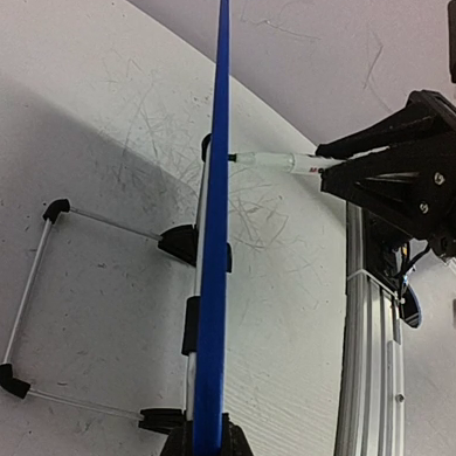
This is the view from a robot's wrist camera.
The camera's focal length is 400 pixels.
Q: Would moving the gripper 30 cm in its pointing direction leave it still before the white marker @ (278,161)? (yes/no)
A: No.
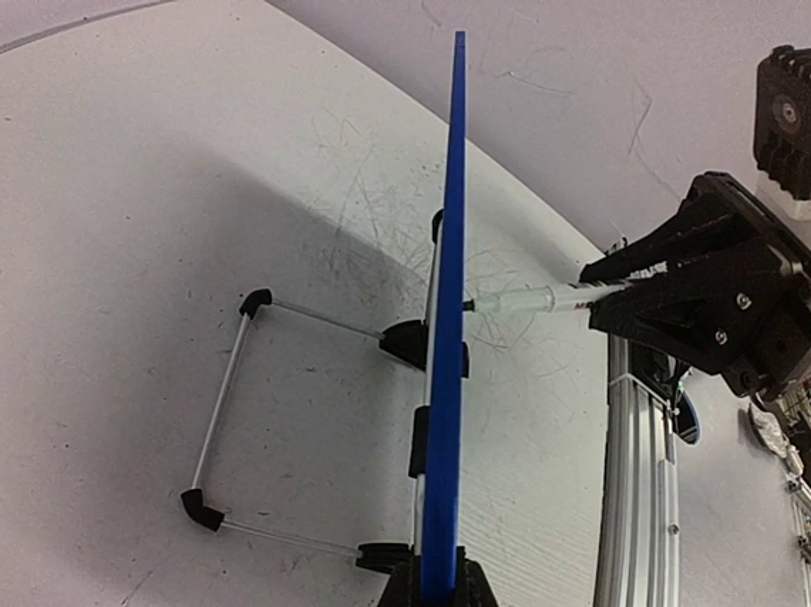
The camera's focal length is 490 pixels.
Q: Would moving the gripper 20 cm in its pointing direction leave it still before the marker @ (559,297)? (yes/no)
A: No.
